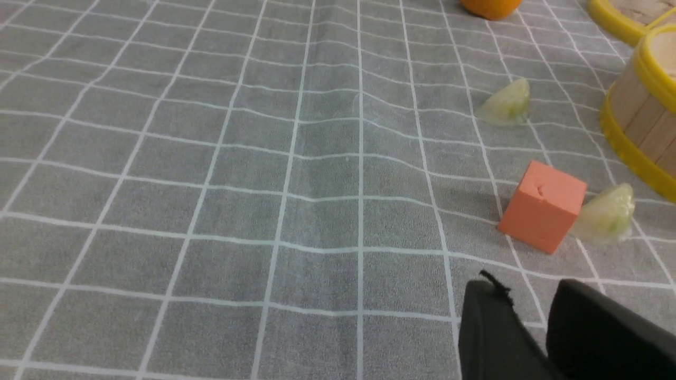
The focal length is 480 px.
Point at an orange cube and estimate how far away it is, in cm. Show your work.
Location: (545, 203)
Opposite edges: (526, 243), (562, 172)
Apparent span = sqrt((562 - 526)^2 + (243 - 172)^2) = 80 px
Physical span ≈ 4.9 cm
Depth = focal length * physical span / apparent span = 480 * 4.9 / 80 = 29.4 cm
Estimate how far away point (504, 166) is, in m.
0.346
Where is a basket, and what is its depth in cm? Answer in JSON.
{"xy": [639, 104], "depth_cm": 36.5}
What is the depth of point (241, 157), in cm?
31.2
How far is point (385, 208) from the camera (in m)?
0.294
